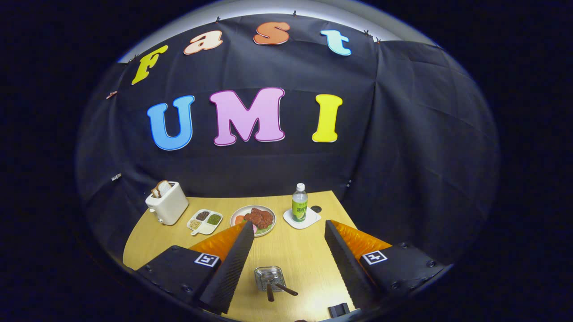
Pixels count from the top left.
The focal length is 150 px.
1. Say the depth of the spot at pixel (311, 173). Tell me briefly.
Roughly 902 mm.
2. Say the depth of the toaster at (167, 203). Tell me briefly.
Roughly 496 mm.
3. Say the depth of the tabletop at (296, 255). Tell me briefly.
Roughly 434 mm.
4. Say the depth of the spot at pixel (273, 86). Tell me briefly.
Roughly 617 mm.
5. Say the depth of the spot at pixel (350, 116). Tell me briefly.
Roughly 778 mm.
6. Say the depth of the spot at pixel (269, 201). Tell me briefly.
Roughly 798 mm.
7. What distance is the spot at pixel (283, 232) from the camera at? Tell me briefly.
Approximately 560 mm.
